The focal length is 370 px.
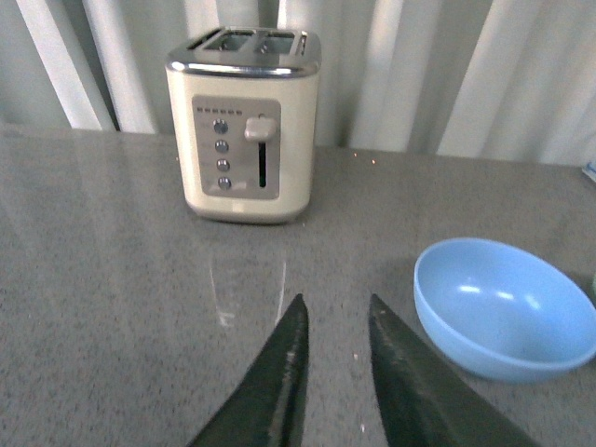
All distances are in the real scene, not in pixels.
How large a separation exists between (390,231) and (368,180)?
5.47 inches

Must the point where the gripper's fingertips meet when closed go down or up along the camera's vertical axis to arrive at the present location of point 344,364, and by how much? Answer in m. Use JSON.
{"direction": "down", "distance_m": 0.085}

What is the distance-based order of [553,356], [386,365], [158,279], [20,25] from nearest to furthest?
[386,365] → [553,356] → [158,279] → [20,25]

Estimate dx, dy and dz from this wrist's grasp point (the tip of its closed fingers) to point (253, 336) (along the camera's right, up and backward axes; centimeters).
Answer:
(-4.5, -6.8, -20.7)

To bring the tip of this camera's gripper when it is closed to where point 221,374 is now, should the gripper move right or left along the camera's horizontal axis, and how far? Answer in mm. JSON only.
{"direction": "left", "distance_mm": 66}

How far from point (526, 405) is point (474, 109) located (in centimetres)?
46.7

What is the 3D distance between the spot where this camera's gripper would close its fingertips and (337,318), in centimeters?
23.7

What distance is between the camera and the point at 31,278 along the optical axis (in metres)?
0.355

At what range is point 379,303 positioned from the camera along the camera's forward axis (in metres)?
0.096

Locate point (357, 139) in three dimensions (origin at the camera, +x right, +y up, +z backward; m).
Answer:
(0.102, 0.154, -0.639)

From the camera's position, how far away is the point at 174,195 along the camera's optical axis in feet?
1.628

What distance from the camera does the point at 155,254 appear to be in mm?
393

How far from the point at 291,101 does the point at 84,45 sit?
1.499ft

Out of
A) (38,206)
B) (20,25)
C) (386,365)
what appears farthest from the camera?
(20,25)

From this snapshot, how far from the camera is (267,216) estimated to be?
0.424 m

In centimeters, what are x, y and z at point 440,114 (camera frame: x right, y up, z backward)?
(23.7, 19.1, -61.5)

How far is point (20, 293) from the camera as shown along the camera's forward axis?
33.8 centimetres

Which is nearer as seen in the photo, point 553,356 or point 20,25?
point 553,356

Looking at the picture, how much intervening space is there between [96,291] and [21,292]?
2.60 inches

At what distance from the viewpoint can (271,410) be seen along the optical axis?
2.42 inches

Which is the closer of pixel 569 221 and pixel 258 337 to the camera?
pixel 258 337

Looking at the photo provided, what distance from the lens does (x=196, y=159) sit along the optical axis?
38.2cm

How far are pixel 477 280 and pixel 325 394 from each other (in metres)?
0.186

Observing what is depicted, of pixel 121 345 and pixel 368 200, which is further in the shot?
pixel 368 200

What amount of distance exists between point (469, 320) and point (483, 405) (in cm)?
29.4

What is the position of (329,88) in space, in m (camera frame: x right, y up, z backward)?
(0.051, 0.226, -0.595)

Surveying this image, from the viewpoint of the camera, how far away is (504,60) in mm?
541
